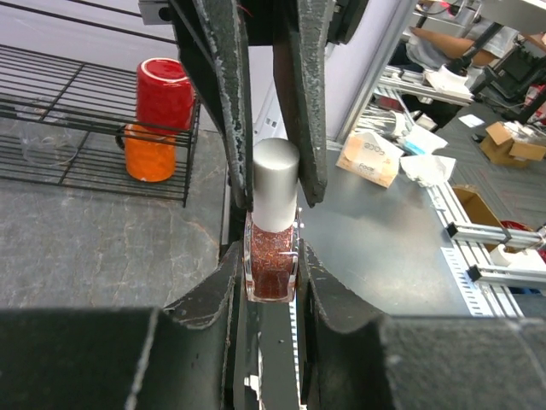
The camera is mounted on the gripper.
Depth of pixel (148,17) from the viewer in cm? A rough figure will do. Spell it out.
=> fourteen centimetres
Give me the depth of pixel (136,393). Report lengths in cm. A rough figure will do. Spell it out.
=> four centimetres
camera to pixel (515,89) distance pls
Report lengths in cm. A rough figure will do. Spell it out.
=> three hundred eighty-four centimetres
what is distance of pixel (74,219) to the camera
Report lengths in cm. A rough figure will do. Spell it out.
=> fifty-four centimetres
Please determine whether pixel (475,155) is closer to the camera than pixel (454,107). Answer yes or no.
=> no
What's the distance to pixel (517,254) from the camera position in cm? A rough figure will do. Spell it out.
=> seventy-seven centimetres
